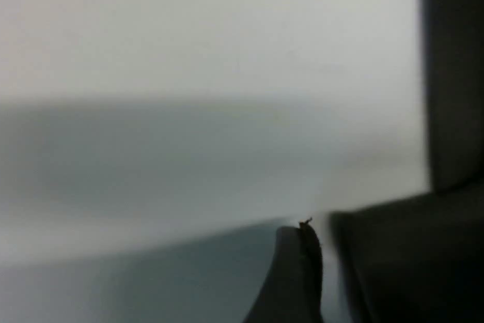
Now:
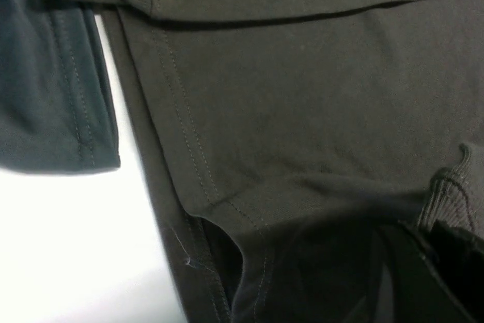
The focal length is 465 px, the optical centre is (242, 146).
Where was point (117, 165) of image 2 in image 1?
out of view
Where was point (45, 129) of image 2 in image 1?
out of view
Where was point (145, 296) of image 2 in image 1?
out of view
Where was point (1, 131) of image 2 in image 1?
out of view
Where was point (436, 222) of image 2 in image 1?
on the gripper
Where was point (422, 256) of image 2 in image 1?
on the gripper
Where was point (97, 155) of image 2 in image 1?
out of view
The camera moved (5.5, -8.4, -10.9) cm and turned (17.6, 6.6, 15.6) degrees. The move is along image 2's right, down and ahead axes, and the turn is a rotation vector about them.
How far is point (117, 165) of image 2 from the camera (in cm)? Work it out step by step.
Same point in image 1: out of view, so can't triangulate
Depth by eye ≈ 24.7 cm
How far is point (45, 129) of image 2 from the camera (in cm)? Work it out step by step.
Same point in image 1: out of view, so can't triangulate
Depth by eye ≈ 23.8 cm
